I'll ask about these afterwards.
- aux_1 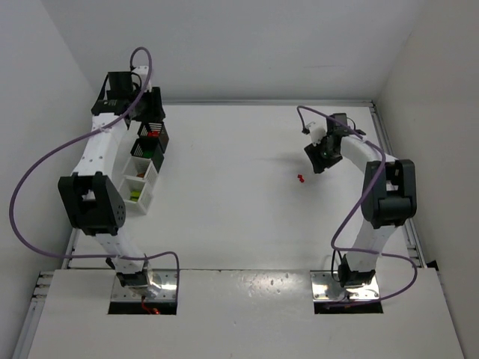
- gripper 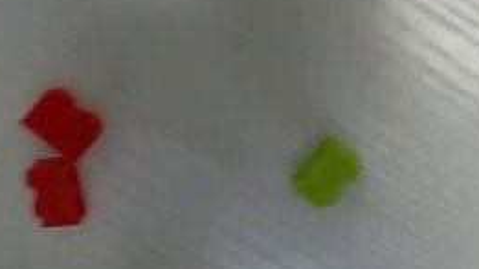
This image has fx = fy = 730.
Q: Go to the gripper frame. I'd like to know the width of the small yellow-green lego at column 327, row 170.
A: 1.7 cm
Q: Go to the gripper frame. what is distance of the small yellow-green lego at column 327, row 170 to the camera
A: 18.1 cm
